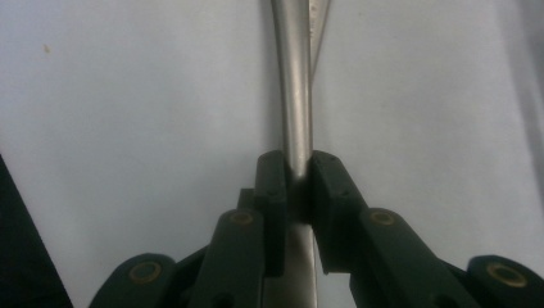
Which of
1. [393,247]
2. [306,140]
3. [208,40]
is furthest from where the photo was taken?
[208,40]

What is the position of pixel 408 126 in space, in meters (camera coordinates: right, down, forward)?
(0.062, -0.012, 0.125)

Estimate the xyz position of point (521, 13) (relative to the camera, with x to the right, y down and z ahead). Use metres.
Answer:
(0.113, -0.064, 0.126)

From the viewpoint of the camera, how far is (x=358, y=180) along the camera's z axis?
0.410 feet

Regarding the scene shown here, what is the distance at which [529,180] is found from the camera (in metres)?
0.134

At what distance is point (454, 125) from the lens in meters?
0.127

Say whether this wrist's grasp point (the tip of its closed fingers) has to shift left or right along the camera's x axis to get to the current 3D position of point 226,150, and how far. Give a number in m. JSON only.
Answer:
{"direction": "left", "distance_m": 0.028}

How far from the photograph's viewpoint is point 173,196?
0.117 m

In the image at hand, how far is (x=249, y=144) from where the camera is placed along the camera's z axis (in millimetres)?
118

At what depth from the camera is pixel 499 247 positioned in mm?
135

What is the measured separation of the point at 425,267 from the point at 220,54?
0.331 ft

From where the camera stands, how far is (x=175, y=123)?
0.114 metres

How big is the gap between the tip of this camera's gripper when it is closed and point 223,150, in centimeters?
3.0

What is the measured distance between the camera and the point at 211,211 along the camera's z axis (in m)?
0.119

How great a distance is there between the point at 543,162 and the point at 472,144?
0.038 meters

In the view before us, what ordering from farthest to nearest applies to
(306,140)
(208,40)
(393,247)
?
1. (208,40)
2. (306,140)
3. (393,247)

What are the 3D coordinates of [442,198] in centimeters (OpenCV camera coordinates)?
(8.0, 2.1, 13.0)

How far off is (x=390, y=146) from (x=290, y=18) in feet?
0.238

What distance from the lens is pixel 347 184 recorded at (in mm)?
76

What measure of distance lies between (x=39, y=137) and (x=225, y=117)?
2.89 inches

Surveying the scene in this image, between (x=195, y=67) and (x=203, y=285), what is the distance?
8.9cm

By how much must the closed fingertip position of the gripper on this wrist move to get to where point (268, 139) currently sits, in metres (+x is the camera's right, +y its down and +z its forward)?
(-0.010, -0.013, 0.006)

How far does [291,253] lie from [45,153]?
0.104m

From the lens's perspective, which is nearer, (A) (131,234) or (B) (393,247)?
(B) (393,247)

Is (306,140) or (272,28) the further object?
(272,28)

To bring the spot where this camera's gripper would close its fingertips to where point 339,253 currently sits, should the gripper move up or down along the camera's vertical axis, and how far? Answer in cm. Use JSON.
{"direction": "down", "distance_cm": 1.9}

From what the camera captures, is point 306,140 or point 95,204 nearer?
point 306,140
